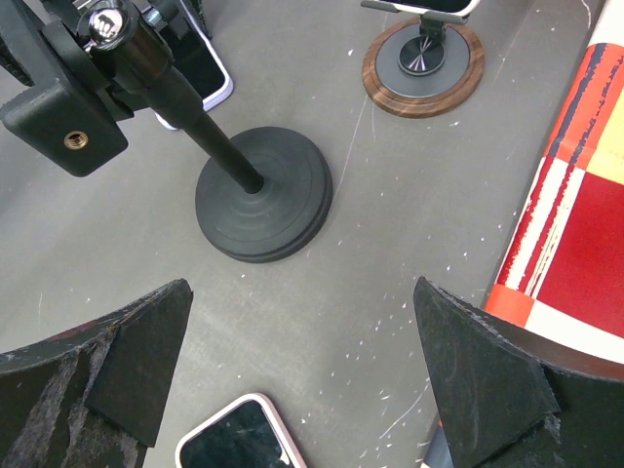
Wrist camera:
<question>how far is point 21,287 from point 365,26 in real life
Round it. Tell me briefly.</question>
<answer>The distance separating point 365,26 and point 21,287 is roughly 39 centimeters.</answer>
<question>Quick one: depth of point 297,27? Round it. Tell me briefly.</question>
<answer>Point 297,27 lies at roughly 35 centimeters from the camera.</answer>
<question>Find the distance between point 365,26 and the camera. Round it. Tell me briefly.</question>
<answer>Seen from the camera, point 365,26 lies at a depth of 33 centimeters.</answer>
